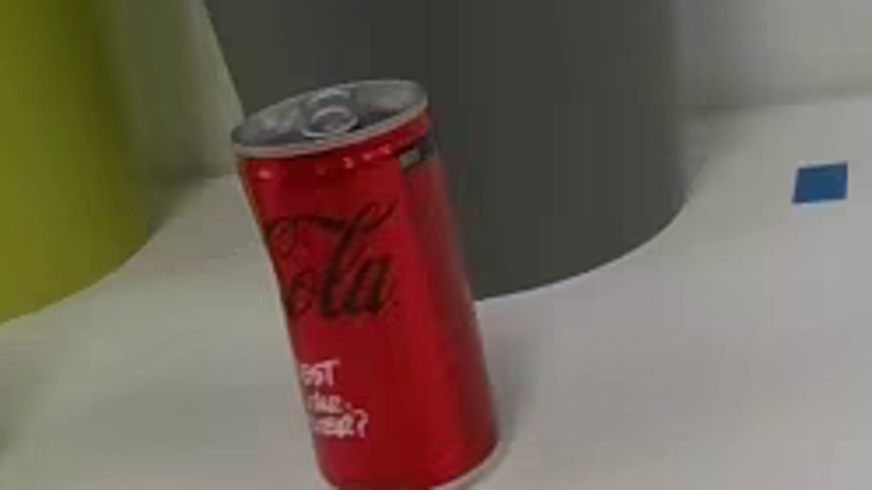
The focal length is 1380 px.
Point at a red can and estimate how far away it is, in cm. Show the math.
Pixel: (355, 222)
Edge pixels: (289, 315), (463, 273)
Span in pixels = sqrt((463 - 289)**2 + (315 - 273)**2) = 179 px
True span ~ 4.7 cm
Depth = focal length * true span / span in pixels = 1380 * 4.7 / 179 = 36.2 cm
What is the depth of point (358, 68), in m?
0.46
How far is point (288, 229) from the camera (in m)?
0.34
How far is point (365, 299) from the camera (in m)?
0.35
